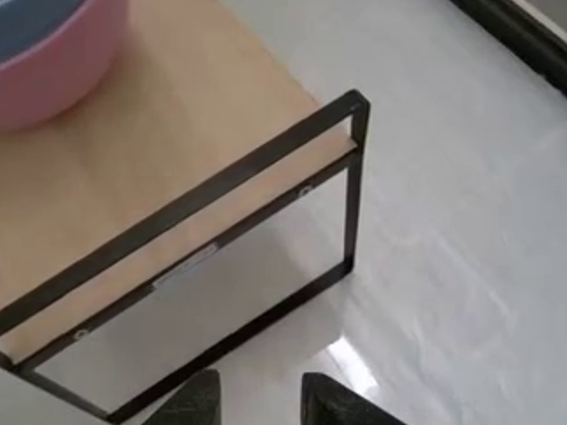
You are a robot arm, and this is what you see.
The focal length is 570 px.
**The red bowl at 6,99 on the left side of the tool?**
Yes

**Along the approach vector, what's the offset from the TCP to the red bowl at 6,99?**
18.5 cm or so.

**How far should the fingers shift up or down, in the wrist frame, to be in line with the red bowl at 6,99?**
You need 4.8 cm up.

